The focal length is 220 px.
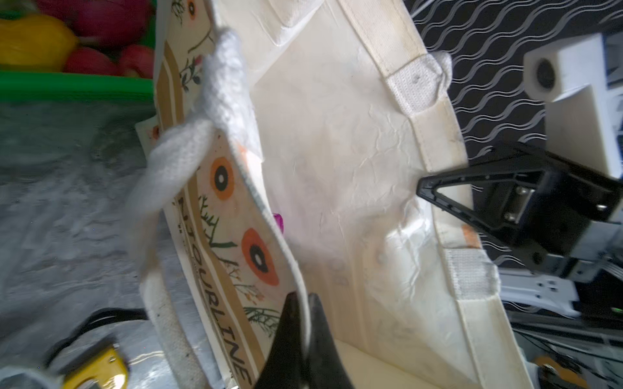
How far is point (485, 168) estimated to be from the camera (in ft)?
0.55

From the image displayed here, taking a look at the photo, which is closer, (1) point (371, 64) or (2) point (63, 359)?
(1) point (371, 64)

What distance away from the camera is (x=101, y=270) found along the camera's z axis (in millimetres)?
265

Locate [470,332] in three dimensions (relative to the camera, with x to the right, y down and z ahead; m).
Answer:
(0.142, 0.122, 0.189)

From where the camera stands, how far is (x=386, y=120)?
19.3cm

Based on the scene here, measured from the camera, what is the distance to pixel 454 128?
0.18 meters

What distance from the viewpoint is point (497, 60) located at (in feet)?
1.79

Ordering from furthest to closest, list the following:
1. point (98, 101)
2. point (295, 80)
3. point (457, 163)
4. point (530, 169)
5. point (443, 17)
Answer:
point (443, 17) → point (98, 101) → point (295, 80) → point (457, 163) → point (530, 169)

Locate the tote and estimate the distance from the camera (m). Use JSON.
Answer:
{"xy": [336, 151], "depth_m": 0.229}

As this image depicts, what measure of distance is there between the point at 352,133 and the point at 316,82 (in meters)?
0.06

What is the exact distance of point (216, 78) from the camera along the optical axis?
6.8 centimetres

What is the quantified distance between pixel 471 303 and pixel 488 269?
0.104ft

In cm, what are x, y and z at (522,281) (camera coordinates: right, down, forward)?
(37.0, 16.0, 37.3)

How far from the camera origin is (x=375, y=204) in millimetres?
221

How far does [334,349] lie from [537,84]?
21.2 centimetres

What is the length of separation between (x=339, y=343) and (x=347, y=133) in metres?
0.22

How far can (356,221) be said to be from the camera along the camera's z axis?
0.778 ft

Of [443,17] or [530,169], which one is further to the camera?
[443,17]
